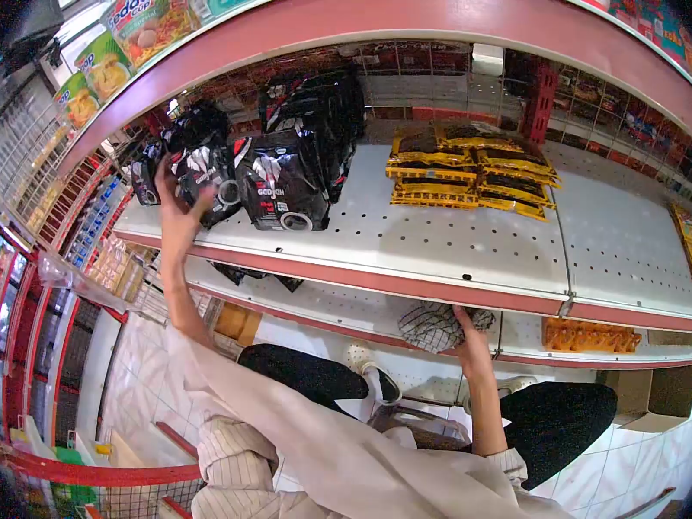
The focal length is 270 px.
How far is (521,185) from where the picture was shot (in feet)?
0.777

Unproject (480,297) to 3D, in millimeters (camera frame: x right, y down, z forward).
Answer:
(133, 38, 237)

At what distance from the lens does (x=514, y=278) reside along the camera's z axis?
22.7 cm

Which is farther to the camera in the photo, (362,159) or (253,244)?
(362,159)

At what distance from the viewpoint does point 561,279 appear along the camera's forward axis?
211 mm

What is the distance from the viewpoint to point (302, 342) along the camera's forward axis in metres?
0.905

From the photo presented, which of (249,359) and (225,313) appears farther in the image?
(225,313)

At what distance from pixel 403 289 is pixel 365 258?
0.051m

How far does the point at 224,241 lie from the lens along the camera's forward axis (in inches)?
13.10

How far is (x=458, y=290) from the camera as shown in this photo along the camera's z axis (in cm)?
24.4

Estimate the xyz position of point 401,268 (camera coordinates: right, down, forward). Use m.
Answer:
(0.056, 0.009, 0.263)

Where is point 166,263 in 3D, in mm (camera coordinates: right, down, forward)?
(-237, 4, 293)

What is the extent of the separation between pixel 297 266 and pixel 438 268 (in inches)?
6.10

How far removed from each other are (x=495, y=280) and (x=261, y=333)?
0.913 metres

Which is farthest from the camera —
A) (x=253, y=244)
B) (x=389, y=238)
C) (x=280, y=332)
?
(x=280, y=332)

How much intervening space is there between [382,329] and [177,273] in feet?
1.267

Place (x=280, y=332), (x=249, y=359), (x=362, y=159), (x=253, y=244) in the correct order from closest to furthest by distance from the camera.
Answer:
(x=253, y=244), (x=362, y=159), (x=249, y=359), (x=280, y=332)

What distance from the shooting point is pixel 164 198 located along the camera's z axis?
0.289 meters

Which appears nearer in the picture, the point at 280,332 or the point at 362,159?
the point at 362,159

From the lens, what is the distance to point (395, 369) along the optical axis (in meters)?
0.804

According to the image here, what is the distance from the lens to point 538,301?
219 millimetres

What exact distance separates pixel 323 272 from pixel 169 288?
21.4 cm

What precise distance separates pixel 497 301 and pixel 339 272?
0.170 meters
